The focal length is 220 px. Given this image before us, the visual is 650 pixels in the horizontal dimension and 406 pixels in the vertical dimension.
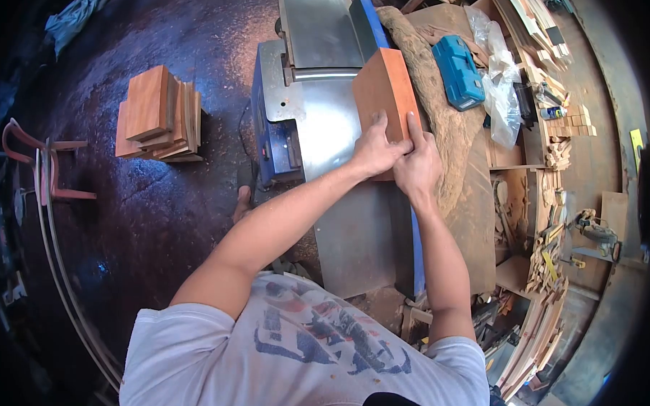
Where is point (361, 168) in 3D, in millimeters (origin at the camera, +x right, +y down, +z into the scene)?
(57, -53, 338)

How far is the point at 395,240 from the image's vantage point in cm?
58.2

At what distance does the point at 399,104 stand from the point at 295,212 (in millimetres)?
272

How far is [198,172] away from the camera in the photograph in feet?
3.74

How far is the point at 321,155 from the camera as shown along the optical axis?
0.52 metres

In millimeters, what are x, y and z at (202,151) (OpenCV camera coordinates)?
(-727, -308, 1153)

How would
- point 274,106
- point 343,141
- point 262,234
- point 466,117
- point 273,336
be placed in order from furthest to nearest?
point 466,117 → point 343,141 → point 274,106 → point 262,234 → point 273,336

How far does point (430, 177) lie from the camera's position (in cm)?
34.2

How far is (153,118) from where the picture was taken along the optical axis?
1.792 feet

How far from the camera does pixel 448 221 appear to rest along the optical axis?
143.3 centimetres

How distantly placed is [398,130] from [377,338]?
0.34m

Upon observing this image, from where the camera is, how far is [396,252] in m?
0.59

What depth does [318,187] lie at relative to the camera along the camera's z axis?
1.056 feet

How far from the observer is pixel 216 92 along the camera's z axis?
1.12 meters

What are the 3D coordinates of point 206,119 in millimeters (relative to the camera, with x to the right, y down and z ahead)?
(-711, -501, 1132)

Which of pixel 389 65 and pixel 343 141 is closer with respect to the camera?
pixel 389 65

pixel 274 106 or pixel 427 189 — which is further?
pixel 274 106

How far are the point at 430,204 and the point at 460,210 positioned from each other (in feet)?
4.21

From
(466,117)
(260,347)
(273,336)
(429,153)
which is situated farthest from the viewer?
(466,117)

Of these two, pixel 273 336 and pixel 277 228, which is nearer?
pixel 273 336

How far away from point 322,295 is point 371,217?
0.27 meters

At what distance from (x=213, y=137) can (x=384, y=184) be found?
103.7 centimetres

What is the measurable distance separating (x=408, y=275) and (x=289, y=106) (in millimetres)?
521
